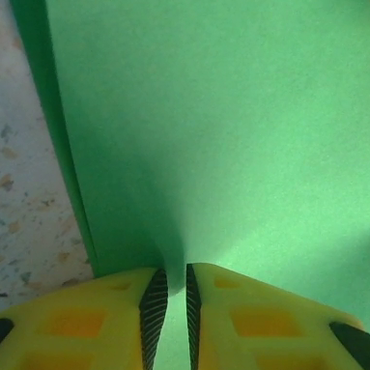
How far into the scene is the green sheet located at [222, 86], counting from the camera? Round it. Answer in a sentence. From the lens, the green sheet located at [222, 86] is about 8 centimetres away.
How much do the fingers need to go left or right to get in line with the green sheet located at [222, 86]? Round it. Answer in a sentence. The lateral offset of the green sheet located at [222, 86] from the gripper fingertips is 1 centimetre to the right.
